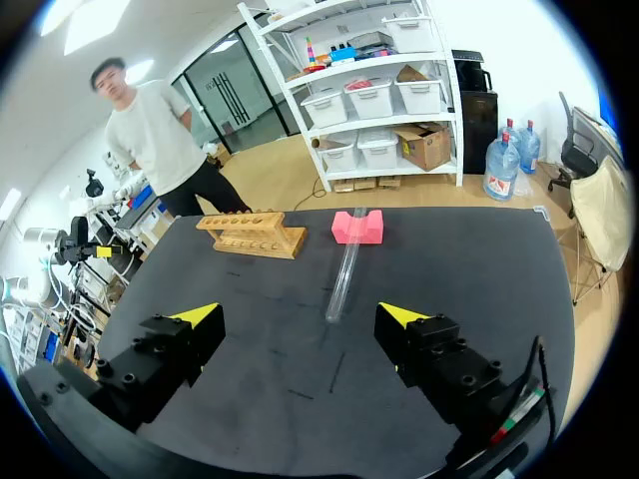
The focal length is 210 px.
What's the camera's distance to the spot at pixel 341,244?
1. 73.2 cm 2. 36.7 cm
2.
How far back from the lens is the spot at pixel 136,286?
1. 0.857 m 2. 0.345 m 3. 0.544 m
3.
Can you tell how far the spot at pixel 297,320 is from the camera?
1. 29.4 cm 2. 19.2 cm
1.
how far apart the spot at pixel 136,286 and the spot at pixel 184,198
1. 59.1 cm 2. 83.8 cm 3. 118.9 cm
1.
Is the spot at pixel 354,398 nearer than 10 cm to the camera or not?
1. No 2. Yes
1.
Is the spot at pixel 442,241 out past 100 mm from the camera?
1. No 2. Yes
2.
